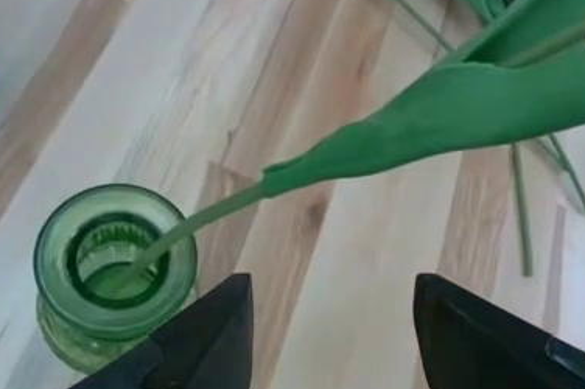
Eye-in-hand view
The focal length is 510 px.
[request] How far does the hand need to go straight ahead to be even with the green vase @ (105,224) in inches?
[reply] 2.3 in
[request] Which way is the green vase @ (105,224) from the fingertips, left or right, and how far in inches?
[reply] Left by 2.8 in
